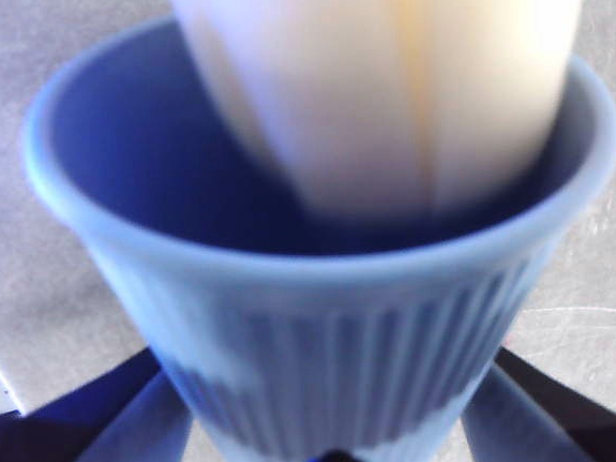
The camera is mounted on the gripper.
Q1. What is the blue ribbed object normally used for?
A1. Holding drinks

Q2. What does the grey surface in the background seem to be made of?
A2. It looks like scratched metal.

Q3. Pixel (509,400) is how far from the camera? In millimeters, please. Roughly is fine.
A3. Around 86 millimeters.

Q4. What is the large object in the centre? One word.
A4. Cup

